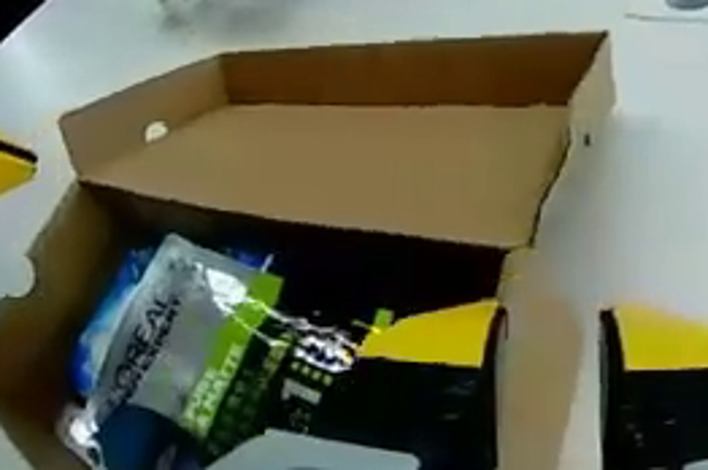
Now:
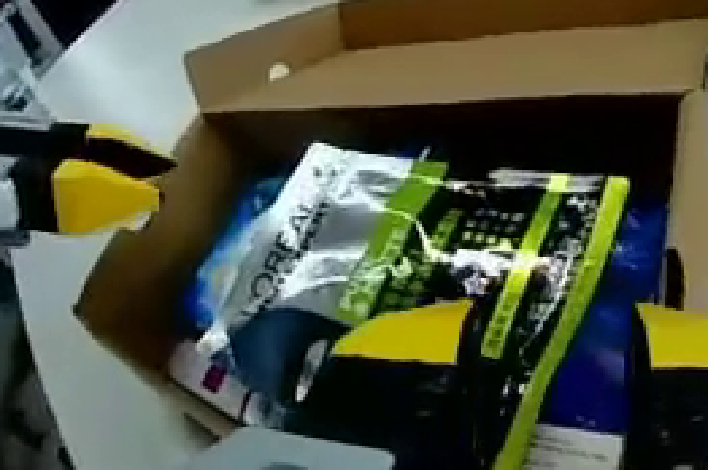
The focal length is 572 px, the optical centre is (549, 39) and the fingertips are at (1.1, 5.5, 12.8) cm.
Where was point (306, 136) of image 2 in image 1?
[166, 221]
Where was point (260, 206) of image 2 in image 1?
[136, 275]
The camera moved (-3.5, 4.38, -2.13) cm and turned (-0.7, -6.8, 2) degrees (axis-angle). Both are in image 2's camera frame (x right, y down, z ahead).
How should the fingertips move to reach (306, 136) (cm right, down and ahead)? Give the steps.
Same point in image 1: (166, 221)
Lens distortion: too large to triangulate
Depth ~ 27.8 cm
Right of the camera ~ -12.7 cm
Down from the camera ~ 5.1 cm
From the fingertips = (right, down, depth) - fingertips = (-12.7, 5.1, 27.8) - (1.1, 5.5, 12.8) = (-13.8, -0.4, 15.0) cm
Would the fingertips close on that exact spot? no
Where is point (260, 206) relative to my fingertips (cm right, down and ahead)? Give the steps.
Same point in image 1: (136, 275)
Lens distortion: too large to triangulate
Depth ~ 29.7 cm
Right of the camera ~ -17.0 cm
Down from the camera ~ 9.9 cm
From the fingertips = (right, down, depth) - fingertips = (-17.0, 9.9, 29.7) - (1.1, 5.5, 12.8) = (-18.1, 4.4, 16.9) cm
Would the fingertips close on that exact spot? no
